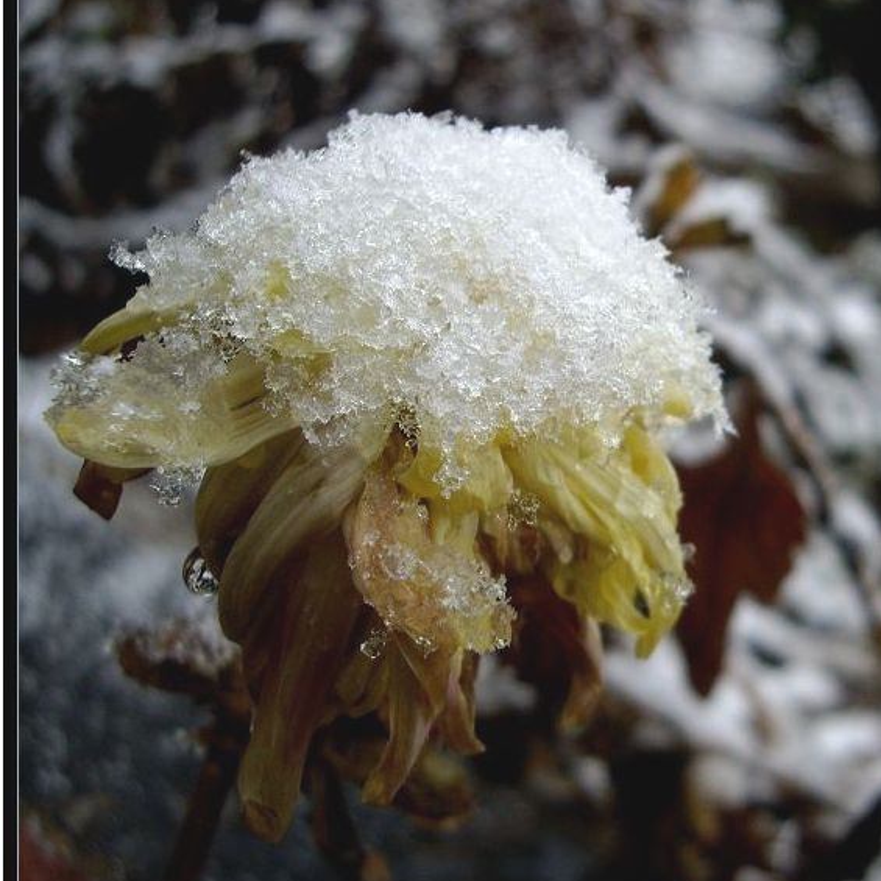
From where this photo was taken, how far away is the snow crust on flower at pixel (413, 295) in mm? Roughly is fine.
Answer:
The depth is 138 mm.
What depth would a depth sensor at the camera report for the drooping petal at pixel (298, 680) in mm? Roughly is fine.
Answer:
About 140 mm.
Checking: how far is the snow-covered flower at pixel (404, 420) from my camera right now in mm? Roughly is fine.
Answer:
It's roughly 137 mm from the lens.
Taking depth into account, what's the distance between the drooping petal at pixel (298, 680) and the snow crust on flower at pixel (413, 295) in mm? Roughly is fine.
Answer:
Somewhere around 33 mm.
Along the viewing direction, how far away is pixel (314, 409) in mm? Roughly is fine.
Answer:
Close to 135 mm.
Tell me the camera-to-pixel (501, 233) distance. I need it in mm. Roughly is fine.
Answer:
143 mm from the camera.
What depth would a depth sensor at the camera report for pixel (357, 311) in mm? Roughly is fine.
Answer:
It's 136 mm away.
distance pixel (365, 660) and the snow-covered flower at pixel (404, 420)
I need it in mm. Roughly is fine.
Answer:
Around 20 mm, point to point.
